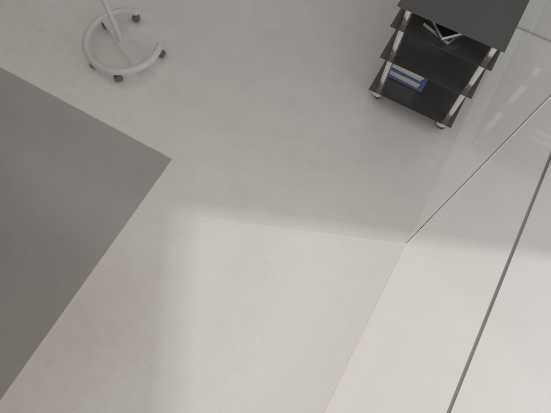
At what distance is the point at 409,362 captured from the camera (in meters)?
1.36

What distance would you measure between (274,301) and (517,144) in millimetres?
1637

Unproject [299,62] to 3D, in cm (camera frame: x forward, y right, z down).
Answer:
(329, 16, -100)

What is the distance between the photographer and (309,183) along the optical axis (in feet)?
9.74

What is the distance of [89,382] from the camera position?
2.55 metres

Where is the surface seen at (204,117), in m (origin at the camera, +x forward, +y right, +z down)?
(3.12, -0.47, -0.58)

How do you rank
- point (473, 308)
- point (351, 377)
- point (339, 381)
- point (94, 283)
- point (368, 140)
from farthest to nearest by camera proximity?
point (368, 140) → point (94, 283) → point (339, 381) → point (351, 377) → point (473, 308)

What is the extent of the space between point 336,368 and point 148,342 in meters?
1.04

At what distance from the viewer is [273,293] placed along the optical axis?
273cm

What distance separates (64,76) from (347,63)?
6.32 ft

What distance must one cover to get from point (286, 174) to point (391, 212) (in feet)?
2.26

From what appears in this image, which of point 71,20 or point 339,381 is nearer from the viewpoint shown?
point 339,381

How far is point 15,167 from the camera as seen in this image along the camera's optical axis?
117 inches

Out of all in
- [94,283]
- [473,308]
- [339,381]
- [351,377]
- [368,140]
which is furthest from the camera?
[368,140]

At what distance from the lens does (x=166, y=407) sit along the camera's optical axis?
251cm

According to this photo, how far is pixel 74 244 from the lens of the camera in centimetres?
281

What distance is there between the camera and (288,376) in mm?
2571

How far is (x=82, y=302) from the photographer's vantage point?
2.69 m

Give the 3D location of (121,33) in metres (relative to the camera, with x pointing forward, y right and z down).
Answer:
(3.22, -1.04, -1.17)

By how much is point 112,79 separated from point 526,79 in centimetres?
251

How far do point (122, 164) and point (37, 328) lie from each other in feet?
3.50

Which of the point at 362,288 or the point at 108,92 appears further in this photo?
the point at 108,92
